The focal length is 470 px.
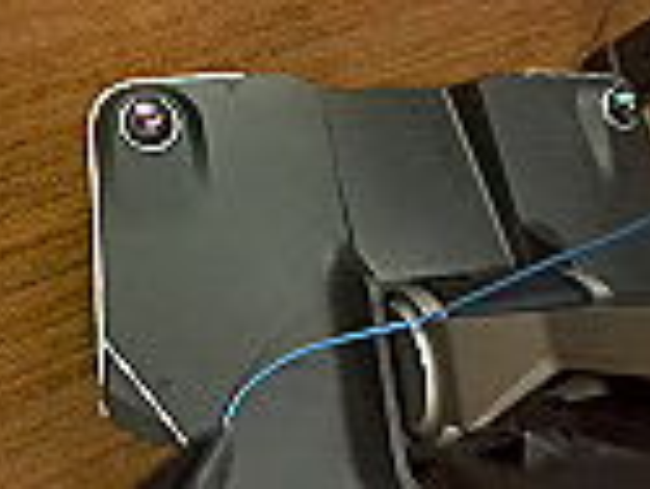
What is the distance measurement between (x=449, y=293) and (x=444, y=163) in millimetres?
213

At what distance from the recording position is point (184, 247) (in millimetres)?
413

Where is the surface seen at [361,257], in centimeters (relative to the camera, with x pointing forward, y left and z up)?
(44.1, -3.3, -1.2)

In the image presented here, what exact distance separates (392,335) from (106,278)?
0.244 meters

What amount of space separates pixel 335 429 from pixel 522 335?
17.1 centimetres

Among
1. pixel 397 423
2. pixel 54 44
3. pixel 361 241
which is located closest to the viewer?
pixel 397 423

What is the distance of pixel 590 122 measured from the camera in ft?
1.900

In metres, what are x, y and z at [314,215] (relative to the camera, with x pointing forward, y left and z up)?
(0.446, 0.010, 0.027)

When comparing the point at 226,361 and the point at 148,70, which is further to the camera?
the point at 148,70

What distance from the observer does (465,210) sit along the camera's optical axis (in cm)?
52.9

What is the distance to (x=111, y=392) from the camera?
376 mm

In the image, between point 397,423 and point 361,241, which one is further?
point 361,241

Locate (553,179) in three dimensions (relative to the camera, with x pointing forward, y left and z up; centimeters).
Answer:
(54.2, -25.6, 7.3)

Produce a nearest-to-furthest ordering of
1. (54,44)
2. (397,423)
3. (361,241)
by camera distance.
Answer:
(397,423) < (361,241) < (54,44)

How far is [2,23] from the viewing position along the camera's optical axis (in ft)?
2.114

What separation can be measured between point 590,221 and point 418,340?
30.9 centimetres

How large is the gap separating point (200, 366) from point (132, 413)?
6.6cm

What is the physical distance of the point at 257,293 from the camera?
0.411 m

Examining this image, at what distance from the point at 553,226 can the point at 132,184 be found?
435mm

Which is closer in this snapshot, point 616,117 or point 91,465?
point 91,465

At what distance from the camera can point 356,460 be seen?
0.382 metres

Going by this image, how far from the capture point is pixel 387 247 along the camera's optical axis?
48.3 centimetres

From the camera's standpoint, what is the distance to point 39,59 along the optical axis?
61.5 centimetres
